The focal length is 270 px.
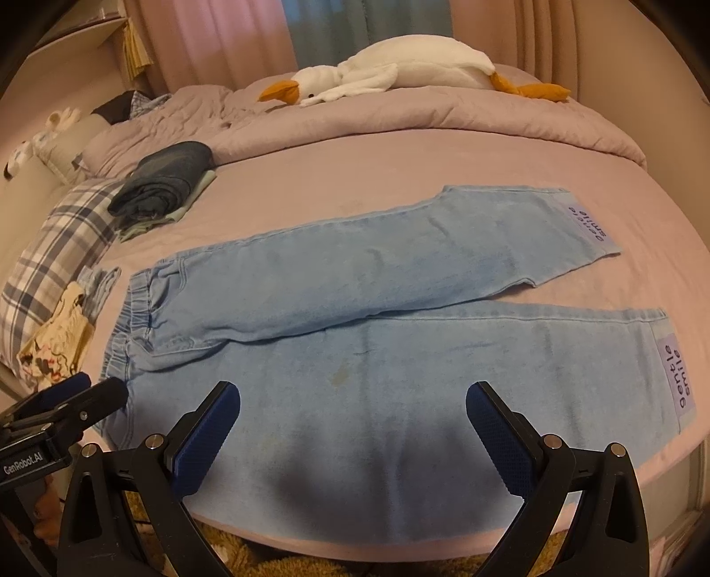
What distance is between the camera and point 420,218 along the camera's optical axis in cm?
29.6

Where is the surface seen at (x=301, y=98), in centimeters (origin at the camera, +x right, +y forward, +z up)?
(-15.2, 64.1, 61.8)

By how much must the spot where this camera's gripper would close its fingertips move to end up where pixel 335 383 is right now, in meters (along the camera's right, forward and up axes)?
(-0.015, 0.082, -0.027)

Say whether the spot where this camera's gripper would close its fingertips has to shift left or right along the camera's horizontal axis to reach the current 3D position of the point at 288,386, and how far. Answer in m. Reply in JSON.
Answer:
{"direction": "left", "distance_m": 0.054}

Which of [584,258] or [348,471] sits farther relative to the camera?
[584,258]

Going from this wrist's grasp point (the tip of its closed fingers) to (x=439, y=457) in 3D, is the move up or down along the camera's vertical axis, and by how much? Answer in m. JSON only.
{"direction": "down", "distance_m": 0.071}

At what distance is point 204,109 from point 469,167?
3.621 feet

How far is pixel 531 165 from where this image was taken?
1.215ft

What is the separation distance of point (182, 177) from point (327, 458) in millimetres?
567

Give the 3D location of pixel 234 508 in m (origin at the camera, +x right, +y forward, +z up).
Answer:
(-0.094, 0.158, -0.162)

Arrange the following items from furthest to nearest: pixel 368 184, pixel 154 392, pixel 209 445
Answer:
pixel 368 184 > pixel 154 392 > pixel 209 445

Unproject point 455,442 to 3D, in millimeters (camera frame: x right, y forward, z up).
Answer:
(73, 168, -99)

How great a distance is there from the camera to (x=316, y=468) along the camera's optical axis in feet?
0.570

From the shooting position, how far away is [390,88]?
0.567m

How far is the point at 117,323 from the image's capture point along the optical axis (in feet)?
0.859

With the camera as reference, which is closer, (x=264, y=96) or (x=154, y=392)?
(x=154, y=392)

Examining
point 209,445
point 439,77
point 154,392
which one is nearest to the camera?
point 209,445

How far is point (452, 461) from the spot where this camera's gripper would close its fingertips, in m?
0.106

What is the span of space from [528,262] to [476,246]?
0.076 metres

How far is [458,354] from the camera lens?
208 mm

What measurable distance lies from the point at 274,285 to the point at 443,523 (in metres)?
0.255

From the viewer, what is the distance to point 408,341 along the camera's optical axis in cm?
22.3

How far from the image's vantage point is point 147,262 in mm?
391

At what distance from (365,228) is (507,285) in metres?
0.178

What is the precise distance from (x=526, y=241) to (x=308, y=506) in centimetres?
34.0

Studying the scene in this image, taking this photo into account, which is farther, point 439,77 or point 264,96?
point 264,96

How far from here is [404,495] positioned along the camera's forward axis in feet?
0.501
